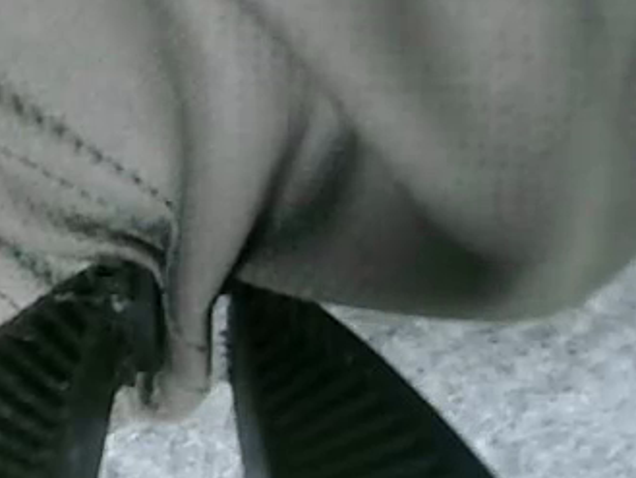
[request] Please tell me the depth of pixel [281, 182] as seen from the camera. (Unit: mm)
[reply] 114 mm from the camera.
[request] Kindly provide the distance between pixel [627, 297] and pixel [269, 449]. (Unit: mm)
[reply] They're about 58 mm apart.
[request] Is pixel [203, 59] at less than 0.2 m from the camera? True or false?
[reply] true
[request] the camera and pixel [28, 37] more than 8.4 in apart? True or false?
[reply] false
